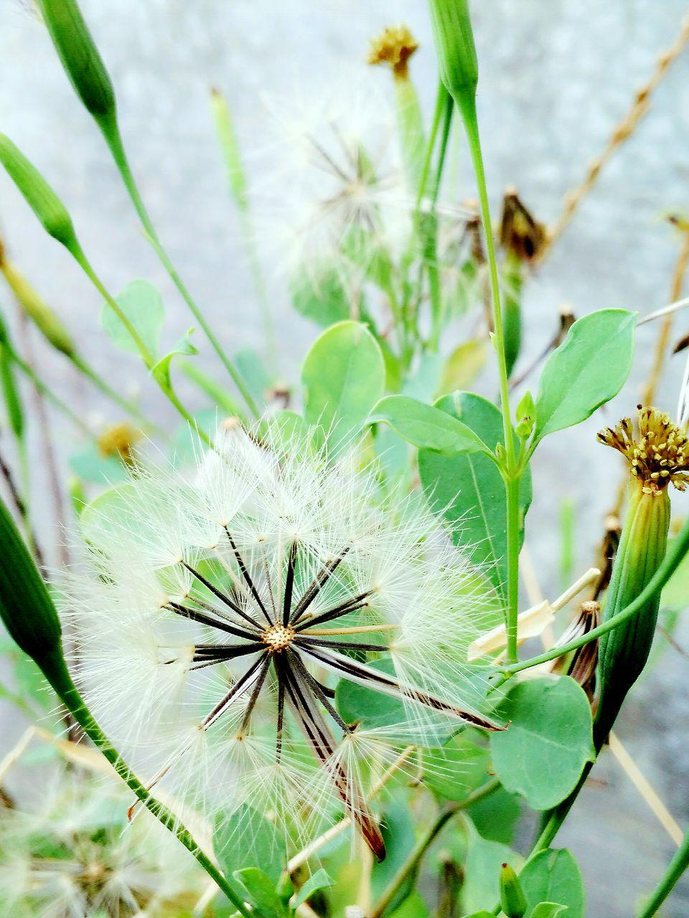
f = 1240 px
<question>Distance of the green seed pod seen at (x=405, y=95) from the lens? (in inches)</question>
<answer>6.8</answer>
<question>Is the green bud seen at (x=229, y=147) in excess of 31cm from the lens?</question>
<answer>no</answer>
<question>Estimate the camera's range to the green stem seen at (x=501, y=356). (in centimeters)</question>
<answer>12.2</answer>
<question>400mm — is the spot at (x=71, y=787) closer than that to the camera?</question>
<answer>yes</answer>
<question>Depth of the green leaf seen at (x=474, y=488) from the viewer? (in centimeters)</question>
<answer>14.1</answer>
